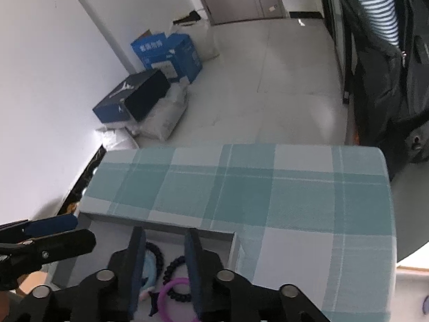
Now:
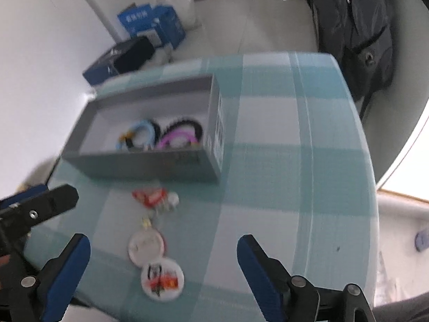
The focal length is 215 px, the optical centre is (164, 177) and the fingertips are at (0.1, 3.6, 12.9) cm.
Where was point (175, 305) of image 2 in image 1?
out of view
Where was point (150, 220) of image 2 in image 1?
out of view
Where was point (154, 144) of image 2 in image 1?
[156, 282]
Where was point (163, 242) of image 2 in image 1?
out of view
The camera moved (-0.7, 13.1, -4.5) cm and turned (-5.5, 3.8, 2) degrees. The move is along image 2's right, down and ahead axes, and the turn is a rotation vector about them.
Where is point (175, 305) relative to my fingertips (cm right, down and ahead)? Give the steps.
Match in image 1: out of view, so can't triangulate
Estimated depth ≈ 16.7 cm
Right of the camera ≈ 1.0 cm
Down from the camera ≈ 11.4 cm
From the fingertips = (right, down, depth) − fingertips = (1.0, 11.4, 16.7) − (0.1, 3.6, 12.9) = (0.9, 7.8, 3.8) cm
Is that point where the fingertips would close? no
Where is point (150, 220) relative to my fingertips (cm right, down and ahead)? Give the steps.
Match in image 1: out of view, so can't triangulate
Estimated depth ≈ 22.2 cm
Right of the camera = (x − centre x) × depth / focal length = (150 − 164) × 22.2 / 215 = -1.4 cm
Down from the camera = (y − centre y) × depth / focal length = (220 − 177) × 22.2 / 215 = 4.4 cm
From the fingertips = (right, down, depth) − fingertips = (-1.4, 4.4, 22.2) − (0.1, 3.6, 12.9) = (-1.5, 0.8, 9.3) cm
Is that point where the fingertips would close? no
